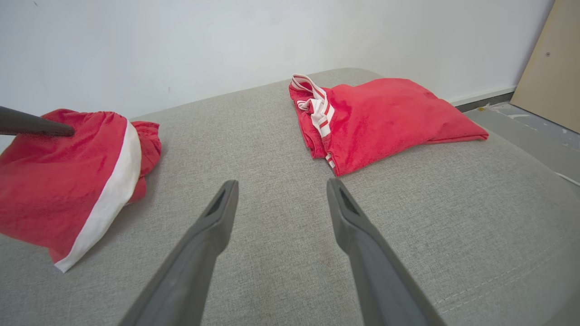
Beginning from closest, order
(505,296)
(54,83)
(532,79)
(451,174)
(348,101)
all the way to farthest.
1. (505,296)
2. (451,174)
3. (348,101)
4. (54,83)
5. (532,79)

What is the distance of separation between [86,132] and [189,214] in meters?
0.143

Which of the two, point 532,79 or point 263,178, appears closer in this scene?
point 263,178

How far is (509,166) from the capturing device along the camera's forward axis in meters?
0.219

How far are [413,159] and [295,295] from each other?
0.183 meters

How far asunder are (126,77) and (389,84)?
613mm

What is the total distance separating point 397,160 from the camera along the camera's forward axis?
0.237 meters

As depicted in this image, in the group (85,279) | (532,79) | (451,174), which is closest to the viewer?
(85,279)

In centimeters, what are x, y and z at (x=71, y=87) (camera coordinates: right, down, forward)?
(-54.7, -22.9, 52.3)

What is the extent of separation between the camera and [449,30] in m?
0.651

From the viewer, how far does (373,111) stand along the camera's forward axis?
25.1 centimetres

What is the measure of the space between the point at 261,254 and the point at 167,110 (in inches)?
14.38

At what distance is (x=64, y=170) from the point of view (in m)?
0.195

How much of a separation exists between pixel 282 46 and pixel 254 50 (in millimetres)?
74

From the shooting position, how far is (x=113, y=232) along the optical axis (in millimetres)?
211

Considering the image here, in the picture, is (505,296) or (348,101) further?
(348,101)

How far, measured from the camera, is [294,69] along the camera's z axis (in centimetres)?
62.2

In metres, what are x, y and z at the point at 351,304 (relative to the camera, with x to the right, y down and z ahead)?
(0.042, 0.087, 0.152)

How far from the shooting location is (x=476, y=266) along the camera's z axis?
16.2cm

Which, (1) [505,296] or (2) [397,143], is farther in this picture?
(2) [397,143]

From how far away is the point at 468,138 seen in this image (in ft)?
0.811

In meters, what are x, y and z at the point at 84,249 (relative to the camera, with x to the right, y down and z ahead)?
(-0.184, 0.063, 0.189)

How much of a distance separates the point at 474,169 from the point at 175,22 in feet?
2.107
